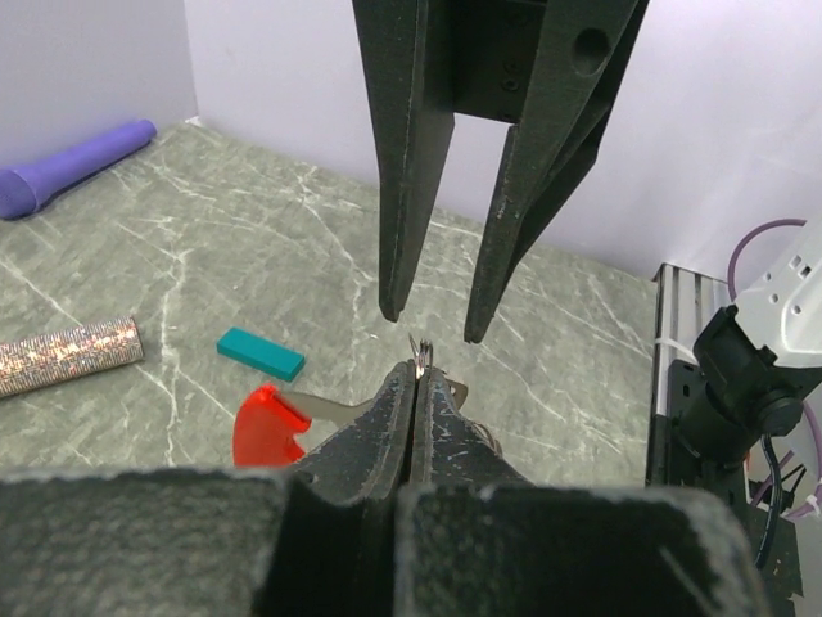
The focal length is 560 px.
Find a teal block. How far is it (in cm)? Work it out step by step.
Location: (239, 346)
Opposite edges: (222, 338), (299, 370)
Span in pixels = √((299 - 222)² + (370 - 338)²) = 83 px
Real span ≈ 7.8 cm
Distance from the camera = focal length · real span / span in pixels = 560 · 7.8 / 83 = 52.6 cm
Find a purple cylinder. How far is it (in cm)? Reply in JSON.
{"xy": [16, 192], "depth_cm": 56.8}
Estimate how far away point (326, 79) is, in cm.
73.0
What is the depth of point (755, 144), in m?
0.616
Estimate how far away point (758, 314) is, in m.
0.409
